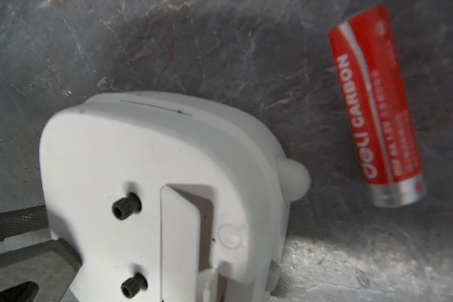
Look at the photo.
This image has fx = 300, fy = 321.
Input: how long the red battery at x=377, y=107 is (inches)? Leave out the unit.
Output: 1.9
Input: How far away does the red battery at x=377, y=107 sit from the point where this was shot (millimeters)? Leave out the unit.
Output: 75
